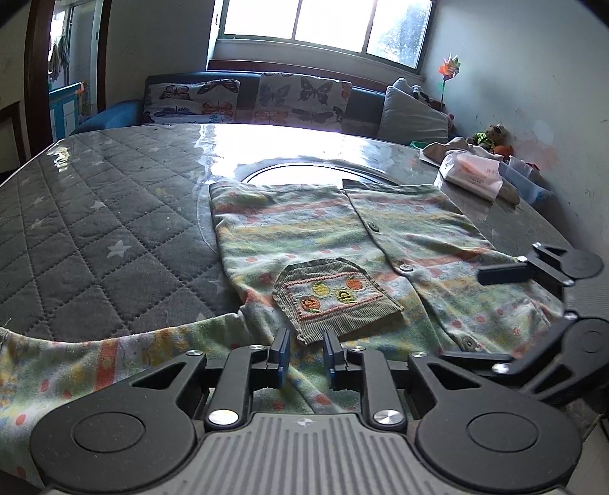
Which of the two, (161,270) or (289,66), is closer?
(161,270)

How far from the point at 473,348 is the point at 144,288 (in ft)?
0.826

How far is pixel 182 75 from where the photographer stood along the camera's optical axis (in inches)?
56.61

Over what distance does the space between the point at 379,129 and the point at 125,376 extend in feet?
6.892

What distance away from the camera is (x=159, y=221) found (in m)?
0.249

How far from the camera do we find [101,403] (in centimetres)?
5.5

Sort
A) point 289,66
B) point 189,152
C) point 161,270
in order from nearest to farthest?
1. point 161,270
2. point 189,152
3. point 289,66

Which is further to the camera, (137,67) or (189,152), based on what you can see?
(137,67)

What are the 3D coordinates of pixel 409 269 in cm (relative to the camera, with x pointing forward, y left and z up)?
(24.5, -9.4, -0.2)

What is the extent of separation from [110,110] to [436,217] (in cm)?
168.0

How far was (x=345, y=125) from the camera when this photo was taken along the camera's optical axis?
182.1 cm

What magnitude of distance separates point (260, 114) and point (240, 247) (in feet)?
5.562

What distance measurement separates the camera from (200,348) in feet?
0.509

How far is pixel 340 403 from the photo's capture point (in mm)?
144

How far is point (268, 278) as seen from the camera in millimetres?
208

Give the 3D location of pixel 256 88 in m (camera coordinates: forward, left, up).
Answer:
(1.556, 0.324, 1.165)

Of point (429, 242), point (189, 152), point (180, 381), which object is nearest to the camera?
point (180, 381)

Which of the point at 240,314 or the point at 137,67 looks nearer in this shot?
the point at 240,314

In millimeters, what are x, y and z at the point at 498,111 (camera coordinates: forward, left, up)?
(1566, -1490, 1206)

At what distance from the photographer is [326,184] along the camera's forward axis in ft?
1.222

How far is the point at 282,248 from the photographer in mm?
245

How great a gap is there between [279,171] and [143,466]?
0.380 meters

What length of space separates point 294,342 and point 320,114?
6.023 ft
